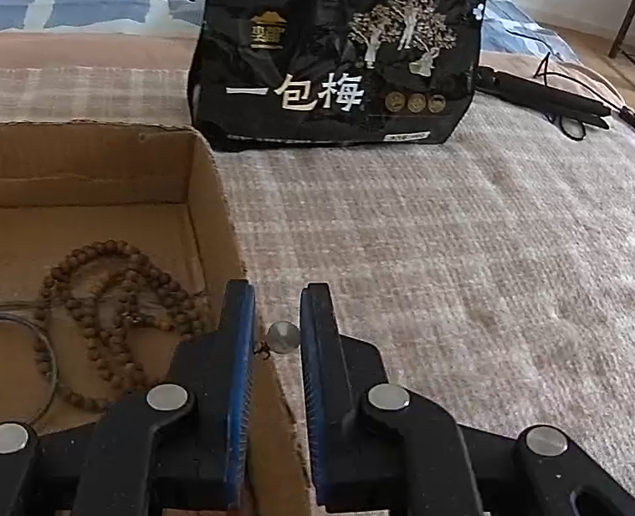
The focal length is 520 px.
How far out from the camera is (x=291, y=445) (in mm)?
188

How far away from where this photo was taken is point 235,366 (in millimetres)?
93

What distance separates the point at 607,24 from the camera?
191.9 centimetres

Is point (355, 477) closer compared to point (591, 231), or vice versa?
point (355, 477)

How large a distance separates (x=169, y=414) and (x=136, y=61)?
0.44m

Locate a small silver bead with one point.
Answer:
(284, 337)

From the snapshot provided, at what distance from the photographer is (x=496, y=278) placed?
361mm

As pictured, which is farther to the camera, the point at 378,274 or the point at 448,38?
the point at 448,38

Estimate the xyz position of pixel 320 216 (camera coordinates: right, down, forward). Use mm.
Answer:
(2, -29, 362)

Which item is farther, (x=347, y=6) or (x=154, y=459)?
(x=347, y=6)

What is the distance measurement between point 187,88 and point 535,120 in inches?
14.95

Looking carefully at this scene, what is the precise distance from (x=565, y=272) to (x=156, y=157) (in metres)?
0.31

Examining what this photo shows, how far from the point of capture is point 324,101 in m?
0.38

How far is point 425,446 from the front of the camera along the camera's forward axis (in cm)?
7.4

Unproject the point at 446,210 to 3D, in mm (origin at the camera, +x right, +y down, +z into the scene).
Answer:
(101, -35, 395)

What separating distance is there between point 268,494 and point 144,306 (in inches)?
4.96

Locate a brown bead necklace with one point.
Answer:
[102, 308]

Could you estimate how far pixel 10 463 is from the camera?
0.06 metres

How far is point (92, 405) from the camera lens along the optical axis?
230 mm
